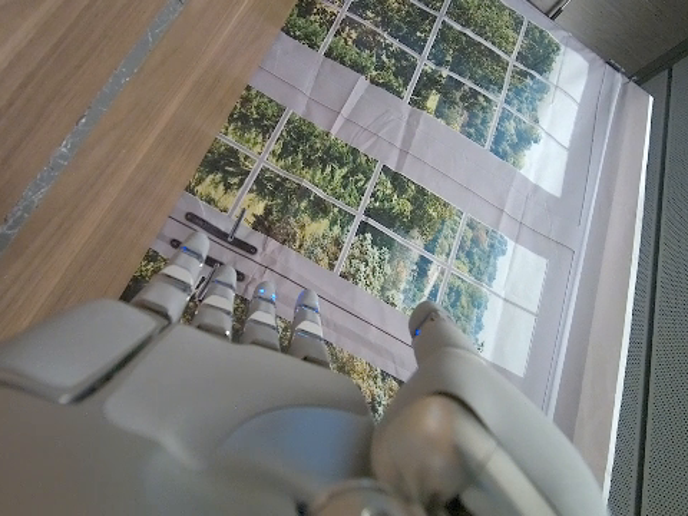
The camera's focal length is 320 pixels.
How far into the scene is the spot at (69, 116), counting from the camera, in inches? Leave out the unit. 8.3
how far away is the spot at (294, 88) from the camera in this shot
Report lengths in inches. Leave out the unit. 24.4
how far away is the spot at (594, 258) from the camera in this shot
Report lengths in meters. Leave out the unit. 0.746
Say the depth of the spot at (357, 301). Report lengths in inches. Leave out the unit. 21.6
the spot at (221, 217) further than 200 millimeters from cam Yes.
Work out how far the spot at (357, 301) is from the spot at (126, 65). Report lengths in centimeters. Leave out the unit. 42.0
